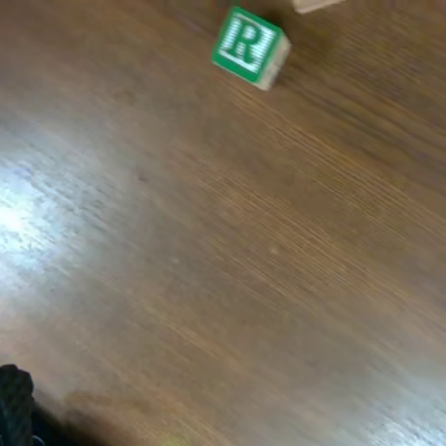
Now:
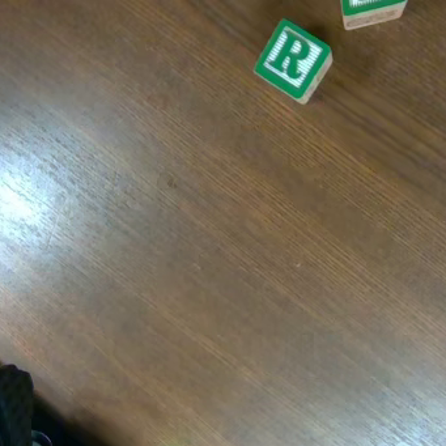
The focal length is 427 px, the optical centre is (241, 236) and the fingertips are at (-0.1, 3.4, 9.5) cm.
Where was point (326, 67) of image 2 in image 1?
[284, 51]
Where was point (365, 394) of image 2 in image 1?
[350, 375]
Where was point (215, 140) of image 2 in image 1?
[181, 132]
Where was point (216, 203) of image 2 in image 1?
[188, 194]
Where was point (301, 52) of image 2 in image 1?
[254, 37]
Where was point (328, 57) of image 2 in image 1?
[281, 40]
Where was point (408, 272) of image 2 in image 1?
[382, 250]
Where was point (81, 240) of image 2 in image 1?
[61, 241]
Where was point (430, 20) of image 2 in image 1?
out of view
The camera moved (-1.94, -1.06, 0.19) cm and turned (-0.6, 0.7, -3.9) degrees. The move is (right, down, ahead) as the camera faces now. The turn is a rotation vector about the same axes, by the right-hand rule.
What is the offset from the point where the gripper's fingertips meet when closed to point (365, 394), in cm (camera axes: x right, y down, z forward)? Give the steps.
Match in image 1: (350, 375)
Lens distortion: small
Without the rotation = (350, 375) rotated by (0.6, -0.7, 3.9) degrees = (335, 377)
Disparity in x = 335 - 365 = -30 px
Pixels from centre = 335 - 241 = 94 px
Depth = (focal length * move right - pixels from centre * move ahead) / disparity = (427 * (-1.94) - 94 * 0.19) / (-30) = (-828.38 - 17.86) / (-30) = -846.24 / (-30) = 28.2 cm
Right of the camera = (x - centre x) * depth / focal length = (365 - 241) * 28.2 / 427 = 8.2 cm
Down from the camera = (y - centre y) * depth / focal length = (394 - 236) * 28.2 / 427 = 10.4 cm
From the fingertips = (right, down, depth) - fingertips = (8.2, 10.4, 28.2) - (-0.1, 3.4, 9.5) = (8.3, 7.0, 18.7) cm
Between the fingers? no
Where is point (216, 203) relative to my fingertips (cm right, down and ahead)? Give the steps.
Match in image 1: (188, 194)
Lens distortion: small
Without the rotation = (188, 194) rotated by (0.6, -0.7, 3.9) degrees = (186, 186)
Disparity in x = 186 - 216 = -30 px
Pixels from centre = 186 - 241 = -55 px
Depth = (focal length * move right - pixels from centre * move ahead) / disparity = (427 * (-1.94) - (-55) * 0.19) / (-30) = (-828.38 - (-10.45)) / (-30) = -817.93 / (-30) = 27.3 cm
Right of the camera = (x - centre x) * depth / focal length = (216 - 241) * 27.3 / 427 = -1.6 cm
Down from the camera = (y - centre y) * depth / focal length = (203 - 236) * 27.3 / 427 = -2.1 cm
From the fingertips = (right, down, depth) - fingertips = (-1.6, -2.1, 27.3) - (-0.1, 3.4, 9.5) = (-1.5, -5.5, 17.8) cm
Between the fingers? no
